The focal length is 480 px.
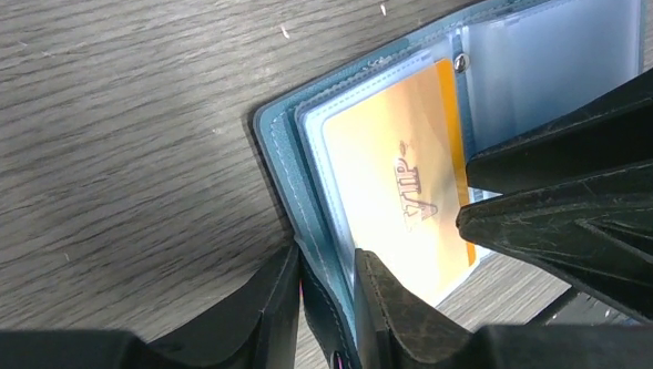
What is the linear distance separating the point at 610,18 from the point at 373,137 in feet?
0.349

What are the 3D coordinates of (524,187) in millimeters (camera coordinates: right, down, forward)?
(72, 1, 173)

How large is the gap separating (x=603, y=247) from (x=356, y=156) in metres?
0.081

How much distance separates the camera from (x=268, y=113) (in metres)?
0.132

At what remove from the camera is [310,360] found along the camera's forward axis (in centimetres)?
16.9

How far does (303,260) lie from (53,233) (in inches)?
2.63

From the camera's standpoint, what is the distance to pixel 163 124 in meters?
0.119

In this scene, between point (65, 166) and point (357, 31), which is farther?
point (357, 31)

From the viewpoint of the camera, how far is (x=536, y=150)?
162 mm

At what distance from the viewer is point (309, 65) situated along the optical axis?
0.452 ft

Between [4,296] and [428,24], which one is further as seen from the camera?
[428,24]

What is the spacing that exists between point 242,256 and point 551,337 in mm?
116

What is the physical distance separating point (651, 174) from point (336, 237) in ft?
0.290

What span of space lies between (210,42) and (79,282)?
68mm

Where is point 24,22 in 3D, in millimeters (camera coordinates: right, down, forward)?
(-62, -33, 99)

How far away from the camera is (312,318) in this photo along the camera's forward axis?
0.506 ft

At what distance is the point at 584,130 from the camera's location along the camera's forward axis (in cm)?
15.3

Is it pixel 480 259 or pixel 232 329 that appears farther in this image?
pixel 480 259

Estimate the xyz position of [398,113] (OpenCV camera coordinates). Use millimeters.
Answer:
(23, -22, 150)

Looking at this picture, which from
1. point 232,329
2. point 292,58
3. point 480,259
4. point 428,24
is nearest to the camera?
point 232,329

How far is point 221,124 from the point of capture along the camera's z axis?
12.8 cm

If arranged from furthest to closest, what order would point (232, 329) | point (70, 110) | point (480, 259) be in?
point (480, 259) > point (70, 110) > point (232, 329)

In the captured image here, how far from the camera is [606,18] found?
17.5cm
